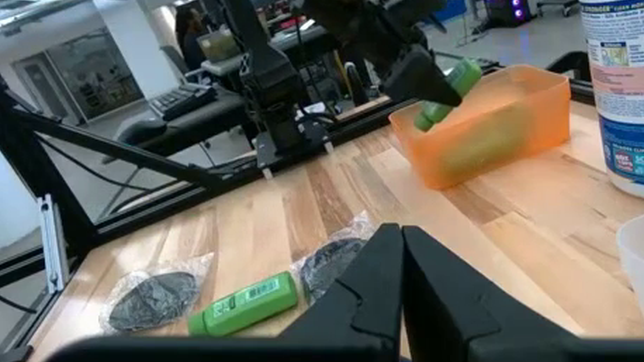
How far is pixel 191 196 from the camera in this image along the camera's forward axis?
0.758 metres

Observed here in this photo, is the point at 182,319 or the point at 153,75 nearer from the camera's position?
the point at 182,319

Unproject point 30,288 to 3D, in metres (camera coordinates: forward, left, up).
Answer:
(0.770, 0.465, -0.170)

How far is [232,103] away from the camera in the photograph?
1.176 m

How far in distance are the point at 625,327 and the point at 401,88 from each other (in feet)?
0.895

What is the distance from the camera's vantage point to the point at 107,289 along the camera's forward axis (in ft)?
1.974

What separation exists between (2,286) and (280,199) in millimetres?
491

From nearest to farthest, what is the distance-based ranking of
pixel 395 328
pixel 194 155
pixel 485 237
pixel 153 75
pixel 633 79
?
pixel 395 328
pixel 633 79
pixel 485 237
pixel 194 155
pixel 153 75

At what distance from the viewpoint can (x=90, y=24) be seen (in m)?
4.711

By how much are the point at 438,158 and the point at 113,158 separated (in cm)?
52.3

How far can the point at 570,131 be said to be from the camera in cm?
49.6

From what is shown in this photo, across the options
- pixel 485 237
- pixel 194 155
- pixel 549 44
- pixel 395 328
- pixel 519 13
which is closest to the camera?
pixel 395 328

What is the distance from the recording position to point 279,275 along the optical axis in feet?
1.362

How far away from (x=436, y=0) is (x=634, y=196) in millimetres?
270

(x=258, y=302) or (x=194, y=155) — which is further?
(x=194, y=155)

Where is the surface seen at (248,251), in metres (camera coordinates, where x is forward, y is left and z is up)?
(0.546, 0.085, -0.082)

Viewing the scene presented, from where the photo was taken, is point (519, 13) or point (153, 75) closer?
point (519, 13)

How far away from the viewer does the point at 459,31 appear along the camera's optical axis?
4.386m

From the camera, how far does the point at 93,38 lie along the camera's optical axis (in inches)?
187.63

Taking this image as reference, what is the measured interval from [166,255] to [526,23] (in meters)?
4.071

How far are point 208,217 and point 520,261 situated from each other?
47.1 cm

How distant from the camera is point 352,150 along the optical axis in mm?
713

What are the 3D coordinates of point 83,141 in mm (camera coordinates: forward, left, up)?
(709, 355, 60)
